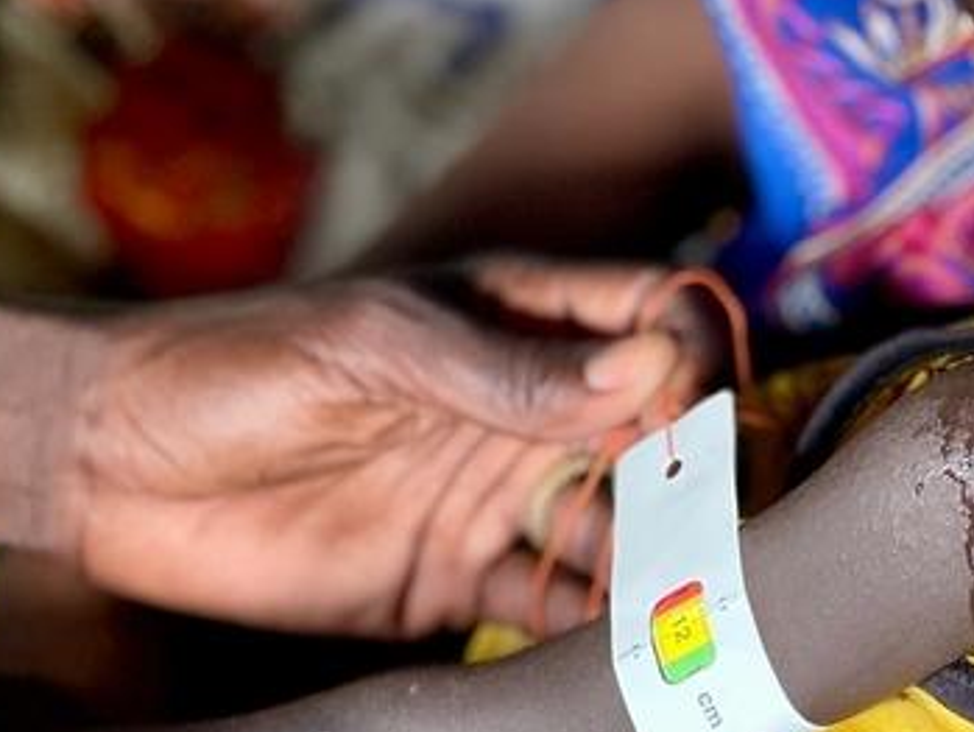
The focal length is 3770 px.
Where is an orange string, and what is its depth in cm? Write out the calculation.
Location: (634, 431)
Edge pixels: (534, 627), (727, 286)
Size in pixels = sqrt((727 - 534)**2 + (627 - 286)**2) = 392 px
True size ~ 8.2 cm
Depth = focal length * true size / size in pixels = 3770 * 8.2 / 392 = 78.9 cm
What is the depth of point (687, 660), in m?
0.67
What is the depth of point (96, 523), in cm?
82.0
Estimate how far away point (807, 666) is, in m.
0.67
